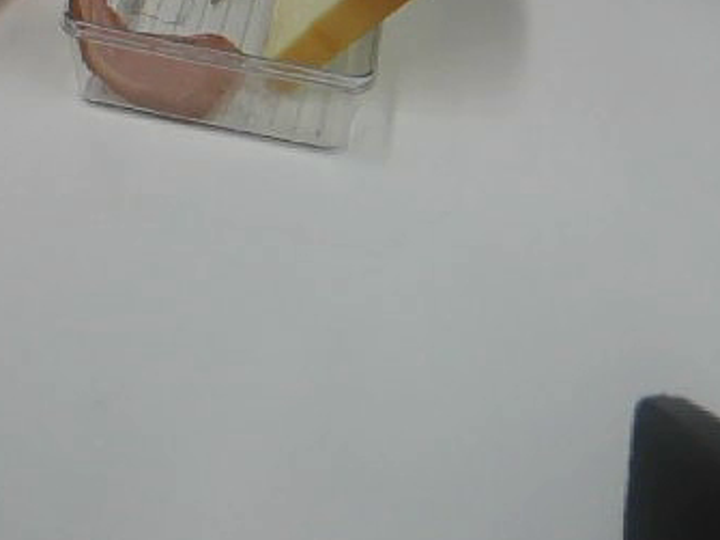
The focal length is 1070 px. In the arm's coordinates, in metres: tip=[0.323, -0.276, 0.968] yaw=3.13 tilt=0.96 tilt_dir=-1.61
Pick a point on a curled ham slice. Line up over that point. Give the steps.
Curled ham slice: at (170, 84)
Going straight down, the gripper lands: below the image
Error right in the image ≈ -0.016 m
Error up in the image ≈ 0.263 m
Image right, in the arm's axes = (cos(yaw), sin(yaw)) = (cos(3.13), sin(3.13)) = (-1.000, 0.012)
Image up, in the arm's axes = (-sin(yaw), cos(yaw)) = (-0.012, -1.000)
Move = error right × image right + error up × image up = -0.016 × (-1.000, 0.012) + 0.263 × (-0.012, -1.000) = (0.013, -0.263) m
Target = tip + move = (0.323, -0.276) + (0.013, -0.263) = (0.336, -0.539) m
Length of the move = √(0.013² + (-0.263)²) = 0.263 m
Lined up already (within 0.02 m)? 0.263 ≥ 0.02, so no
